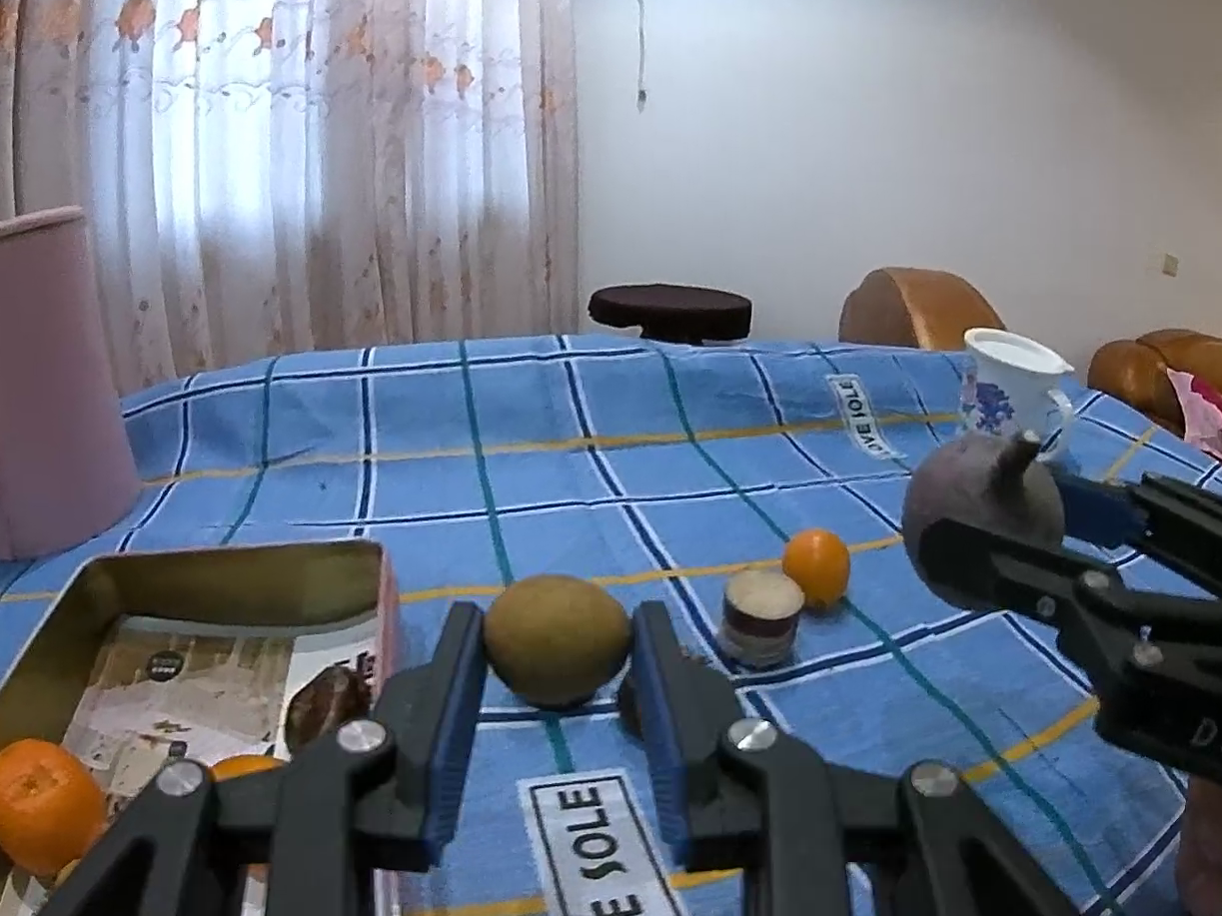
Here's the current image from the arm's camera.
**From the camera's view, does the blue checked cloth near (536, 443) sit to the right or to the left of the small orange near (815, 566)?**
left

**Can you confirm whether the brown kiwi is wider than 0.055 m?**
no

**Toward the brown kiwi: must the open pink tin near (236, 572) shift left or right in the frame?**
right

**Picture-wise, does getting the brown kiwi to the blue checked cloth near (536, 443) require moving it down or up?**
up

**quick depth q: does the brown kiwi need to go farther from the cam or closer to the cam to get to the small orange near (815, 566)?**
farther

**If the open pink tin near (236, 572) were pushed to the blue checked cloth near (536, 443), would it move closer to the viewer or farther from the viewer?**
farther

